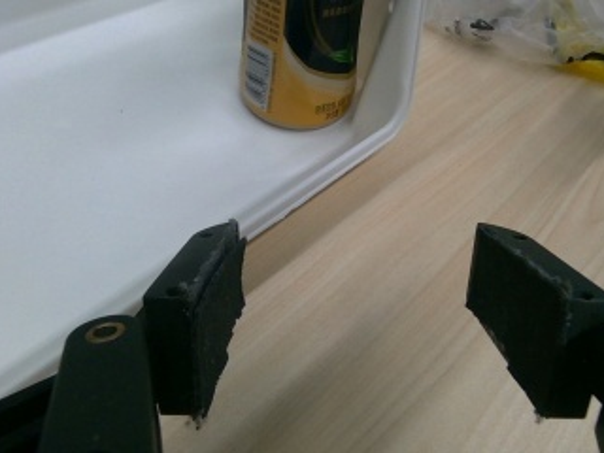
How distant is the surface at (516, 189) from the surface at (587, 104)?
(A) 44 mm
(B) 94 mm
=> B
How distant is the surface at (431, 410) from the surface at (597, 68)?
(A) 153 mm
(B) 385 mm
(C) 96 mm
(D) 243 mm
=> D
How distant is the surface at (180, 353) from the surface at (436, 372)?
(A) 83 mm
(B) 163 mm
(C) 117 mm
(D) 59 mm
=> C
